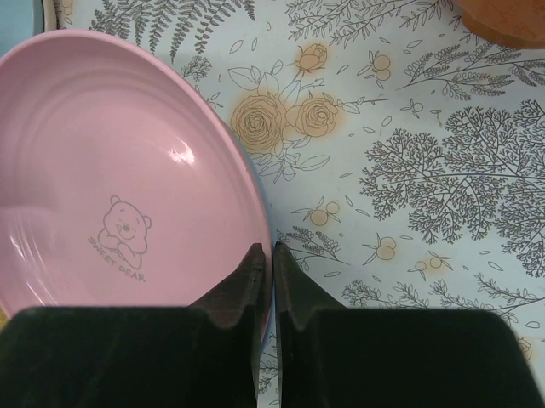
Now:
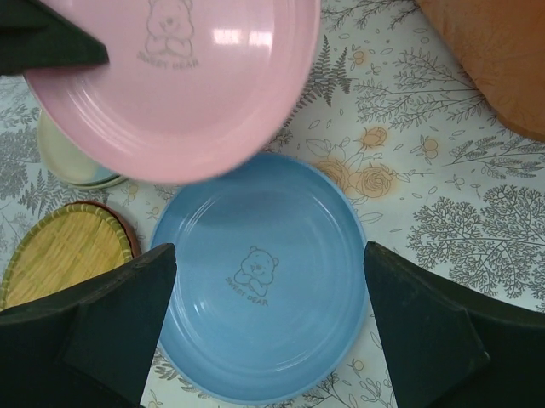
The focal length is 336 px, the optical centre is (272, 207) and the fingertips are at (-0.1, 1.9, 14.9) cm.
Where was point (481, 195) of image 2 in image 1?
[443, 123]
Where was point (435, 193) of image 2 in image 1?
[390, 124]
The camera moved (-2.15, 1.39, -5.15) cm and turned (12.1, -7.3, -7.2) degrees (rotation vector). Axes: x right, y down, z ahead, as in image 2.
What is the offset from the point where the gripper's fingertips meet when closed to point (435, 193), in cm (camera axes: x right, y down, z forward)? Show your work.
Same point in image 1: (390, 124)
Lens distortion: small
Without the rotation = (390, 124) rotated by (-12.1, 7.3, 7.2) degrees = (442, 212)
Disparity in y = 212 - 193 = 19 px
Pixels from centre = 212 - 207 = 5 px
Depth = (focal length · move down - pixels from centre · move ahead) / disparity = (336 · 1.39 - 5 · (-5.15)) / 19 = (467.04 - (-25.75)) / 19 = 492.79 / 19 = 25.9 cm
Right of the camera = (x - centre x) · depth / focal length = (435 - 272) · 25.9 / 336 = 12.6 cm
Down from the camera = (y - centre y) · depth / focal length = (193 - 207) · 25.9 / 336 = -1.1 cm
From the fingertips = (right, down, depth) - fingertips = (12.6, -1.1, 25.9) - (-0.1, 1.9, 14.9) = (12.7, -3.0, 11.0) cm
If I closed now, would that point be between the fingertips? no
